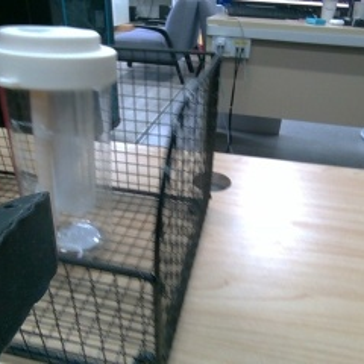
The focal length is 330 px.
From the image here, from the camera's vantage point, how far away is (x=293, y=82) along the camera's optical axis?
4.818 feet

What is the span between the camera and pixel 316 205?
382 mm

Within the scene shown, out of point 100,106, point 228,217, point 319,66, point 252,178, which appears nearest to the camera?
point 100,106

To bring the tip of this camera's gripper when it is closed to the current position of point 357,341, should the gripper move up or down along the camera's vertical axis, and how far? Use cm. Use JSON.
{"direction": "down", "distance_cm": 10.9}

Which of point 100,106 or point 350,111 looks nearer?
point 100,106

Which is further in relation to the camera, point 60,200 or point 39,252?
point 60,200

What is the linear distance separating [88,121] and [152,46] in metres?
3.154

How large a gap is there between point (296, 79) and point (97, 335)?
4.815 feet

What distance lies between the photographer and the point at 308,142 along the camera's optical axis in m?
2.134

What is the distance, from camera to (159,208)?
14.0 cm

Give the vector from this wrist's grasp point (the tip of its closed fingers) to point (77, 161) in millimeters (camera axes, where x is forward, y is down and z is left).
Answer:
(119, -21, 83)

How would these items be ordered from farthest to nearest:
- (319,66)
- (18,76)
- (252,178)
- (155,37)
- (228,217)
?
(155,37)
(319,66)
(252,178)
(228,217)
(18,76)

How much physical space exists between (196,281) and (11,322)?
0.730 ft

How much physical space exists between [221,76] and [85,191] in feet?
4.543

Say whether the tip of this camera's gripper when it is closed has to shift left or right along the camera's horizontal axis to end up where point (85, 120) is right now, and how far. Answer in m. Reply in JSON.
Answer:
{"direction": "left", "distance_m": 0.075}

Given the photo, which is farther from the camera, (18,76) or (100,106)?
(100,106)

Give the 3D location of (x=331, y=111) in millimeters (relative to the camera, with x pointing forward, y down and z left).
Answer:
(1497, -325, -688)

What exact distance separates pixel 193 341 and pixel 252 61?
1.424 m

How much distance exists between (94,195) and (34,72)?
9.6 cm

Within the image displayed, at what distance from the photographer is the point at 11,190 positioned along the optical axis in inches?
15.15

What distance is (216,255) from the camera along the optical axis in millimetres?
308

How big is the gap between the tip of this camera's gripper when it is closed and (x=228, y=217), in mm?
250

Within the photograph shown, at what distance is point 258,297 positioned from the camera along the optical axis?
26.6 centimetres

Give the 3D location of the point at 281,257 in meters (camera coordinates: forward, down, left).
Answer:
(0.307, 0.070, -0.093)

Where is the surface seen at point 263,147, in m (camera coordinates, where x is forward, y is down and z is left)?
(2.043, -0.212, -0.506)

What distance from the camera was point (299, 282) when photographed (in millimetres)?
281

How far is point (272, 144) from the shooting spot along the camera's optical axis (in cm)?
207.5
